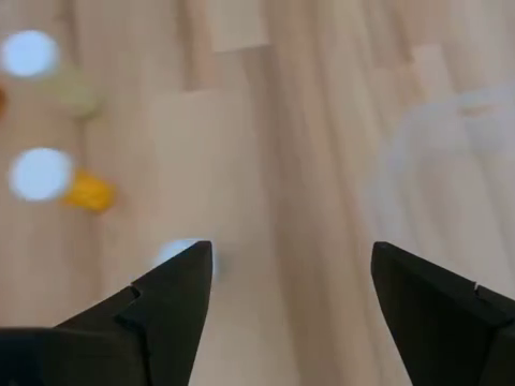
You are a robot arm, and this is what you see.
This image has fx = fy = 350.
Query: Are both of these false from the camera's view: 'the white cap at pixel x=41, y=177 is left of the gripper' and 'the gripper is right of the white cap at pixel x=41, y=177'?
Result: no
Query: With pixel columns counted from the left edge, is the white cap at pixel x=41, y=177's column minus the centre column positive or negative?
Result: negative
